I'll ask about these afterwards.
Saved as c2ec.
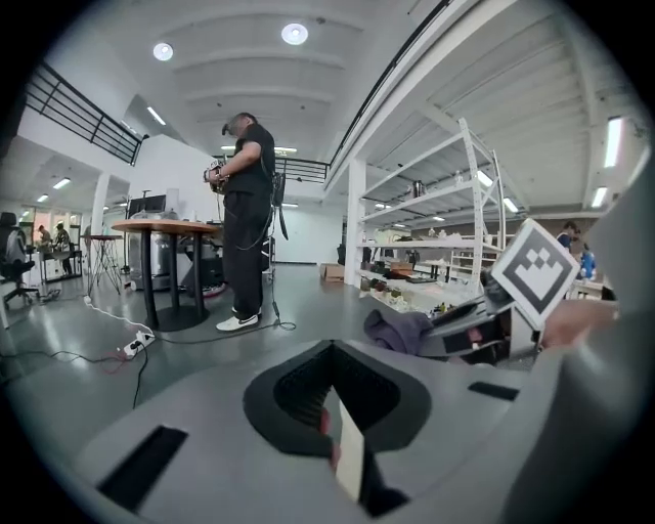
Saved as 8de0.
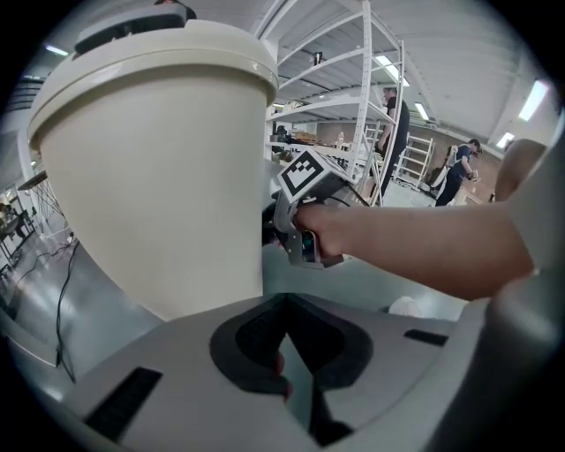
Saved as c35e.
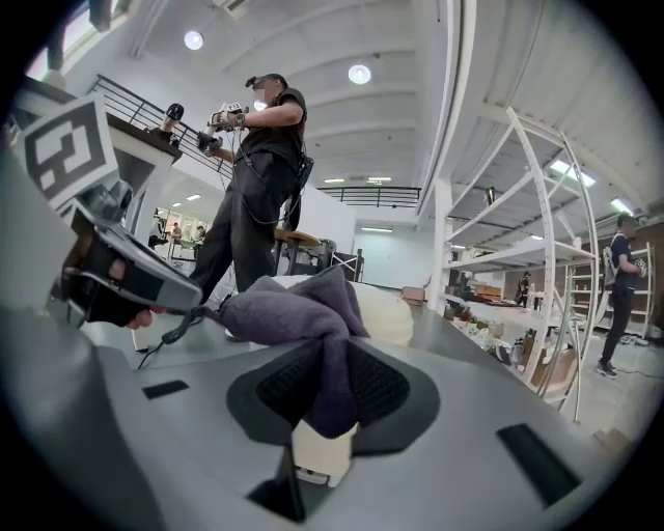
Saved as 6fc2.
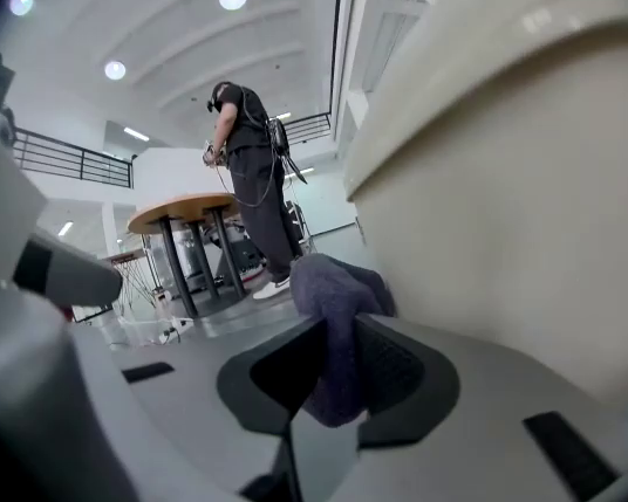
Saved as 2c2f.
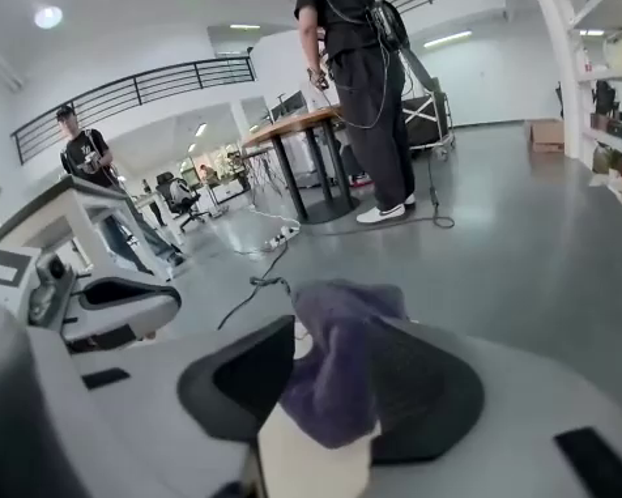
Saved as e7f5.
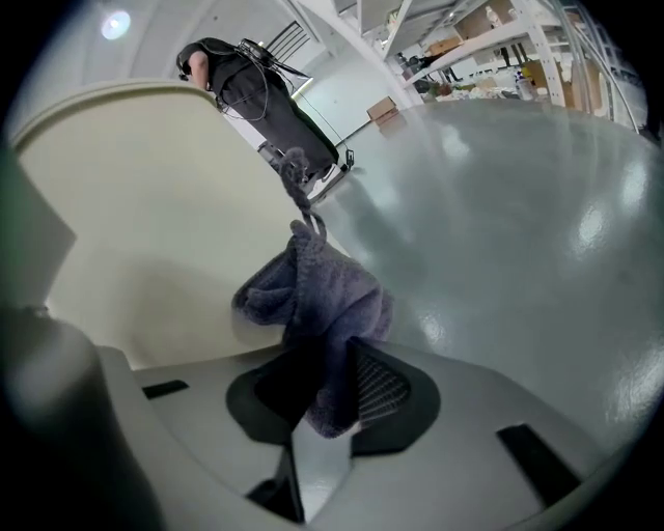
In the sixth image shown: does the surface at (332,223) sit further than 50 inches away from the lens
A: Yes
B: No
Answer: B
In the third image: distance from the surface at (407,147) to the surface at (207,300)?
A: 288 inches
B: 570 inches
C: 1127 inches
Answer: A
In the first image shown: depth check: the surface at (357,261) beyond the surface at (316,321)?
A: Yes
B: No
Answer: A
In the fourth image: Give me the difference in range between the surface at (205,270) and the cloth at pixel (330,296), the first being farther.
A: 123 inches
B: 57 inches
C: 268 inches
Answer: B
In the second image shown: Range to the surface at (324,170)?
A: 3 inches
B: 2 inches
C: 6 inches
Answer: C
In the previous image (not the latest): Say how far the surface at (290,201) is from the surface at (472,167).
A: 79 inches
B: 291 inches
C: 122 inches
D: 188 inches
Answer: A
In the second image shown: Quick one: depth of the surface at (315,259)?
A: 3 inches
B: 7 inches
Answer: B
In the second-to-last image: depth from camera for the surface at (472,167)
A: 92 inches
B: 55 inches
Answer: B
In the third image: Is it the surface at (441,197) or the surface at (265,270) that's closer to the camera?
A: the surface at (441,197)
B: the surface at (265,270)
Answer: B
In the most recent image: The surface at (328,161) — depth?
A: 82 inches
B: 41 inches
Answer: B
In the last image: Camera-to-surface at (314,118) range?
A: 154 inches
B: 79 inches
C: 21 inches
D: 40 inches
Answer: A
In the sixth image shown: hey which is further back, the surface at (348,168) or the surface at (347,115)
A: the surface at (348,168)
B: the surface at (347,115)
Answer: B
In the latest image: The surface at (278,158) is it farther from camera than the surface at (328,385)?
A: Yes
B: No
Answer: A
